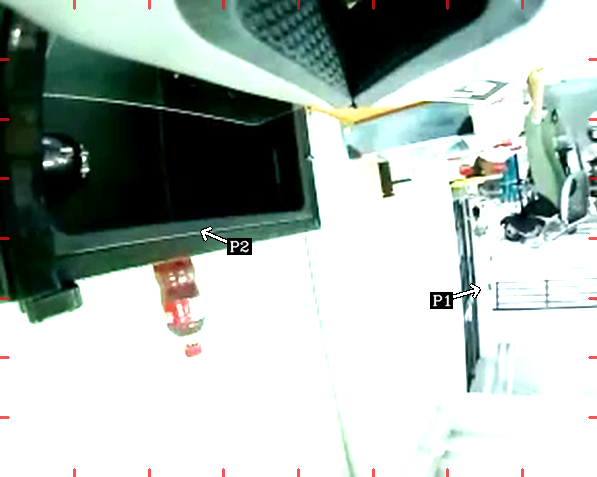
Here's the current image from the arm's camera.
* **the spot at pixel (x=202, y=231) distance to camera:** 0.31 m
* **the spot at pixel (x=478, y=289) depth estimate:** 4.10 m
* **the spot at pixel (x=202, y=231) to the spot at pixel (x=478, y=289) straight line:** 4.75 m
